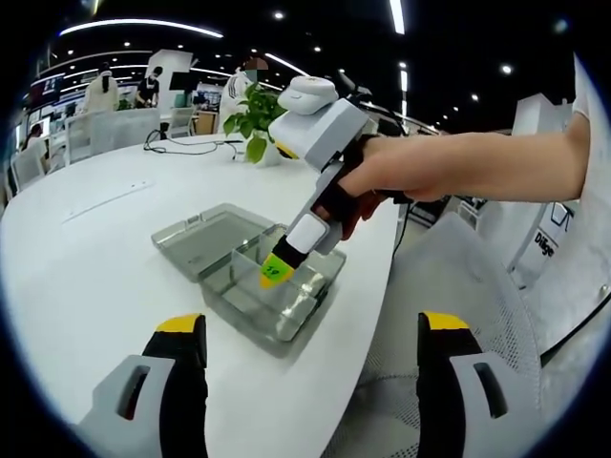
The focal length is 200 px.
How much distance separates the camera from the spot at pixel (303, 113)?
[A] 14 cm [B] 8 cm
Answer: [A]
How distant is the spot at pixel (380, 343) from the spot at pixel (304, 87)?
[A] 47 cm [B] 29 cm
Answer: [B]
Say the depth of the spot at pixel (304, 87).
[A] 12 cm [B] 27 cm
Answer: [A]
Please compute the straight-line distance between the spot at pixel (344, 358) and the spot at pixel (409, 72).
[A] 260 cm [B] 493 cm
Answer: [B]
